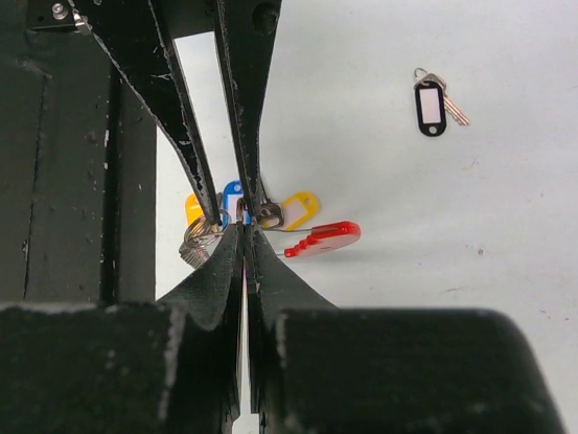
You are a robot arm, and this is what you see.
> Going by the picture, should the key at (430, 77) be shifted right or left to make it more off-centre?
right
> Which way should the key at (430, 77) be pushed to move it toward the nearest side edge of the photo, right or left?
right
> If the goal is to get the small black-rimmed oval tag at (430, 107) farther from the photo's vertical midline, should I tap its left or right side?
left
